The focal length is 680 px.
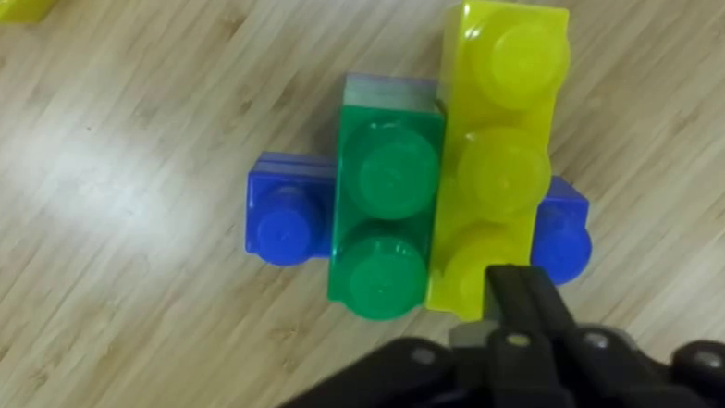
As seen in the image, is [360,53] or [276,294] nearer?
[360,53]

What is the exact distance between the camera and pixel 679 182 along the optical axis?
323 millimetres

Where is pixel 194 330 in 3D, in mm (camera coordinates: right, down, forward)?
(-83, 64, 343)

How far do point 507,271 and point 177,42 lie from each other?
0.204 m

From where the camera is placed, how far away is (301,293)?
1.106 feet

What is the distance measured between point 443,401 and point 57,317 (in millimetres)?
278

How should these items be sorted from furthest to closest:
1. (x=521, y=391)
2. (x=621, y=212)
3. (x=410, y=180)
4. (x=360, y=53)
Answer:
(x=621, y=212) > (x=360, y=53) > (x=410, y=180) > (x=521, y=391)

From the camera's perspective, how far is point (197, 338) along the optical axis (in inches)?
13.54

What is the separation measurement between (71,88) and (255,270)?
11.6cm

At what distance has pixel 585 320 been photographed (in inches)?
13.51

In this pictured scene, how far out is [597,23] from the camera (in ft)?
0.993

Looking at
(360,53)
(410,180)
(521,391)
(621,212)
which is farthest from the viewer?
(621,212)

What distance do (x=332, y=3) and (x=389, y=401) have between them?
0.228m

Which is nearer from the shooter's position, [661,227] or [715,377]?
[715,377]

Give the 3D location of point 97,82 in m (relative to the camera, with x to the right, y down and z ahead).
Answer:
(-0.117, -0.054, 0.311)

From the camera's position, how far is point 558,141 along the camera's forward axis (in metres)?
0.318

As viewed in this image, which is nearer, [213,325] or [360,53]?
[360,53]

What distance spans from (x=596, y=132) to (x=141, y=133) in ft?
0.692

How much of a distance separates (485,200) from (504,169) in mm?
11

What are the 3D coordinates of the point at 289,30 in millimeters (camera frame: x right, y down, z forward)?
(-31, -76, 303)

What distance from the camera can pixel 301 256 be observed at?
23.1cm

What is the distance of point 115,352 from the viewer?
1.137 ft

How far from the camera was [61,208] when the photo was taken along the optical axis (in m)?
0.327
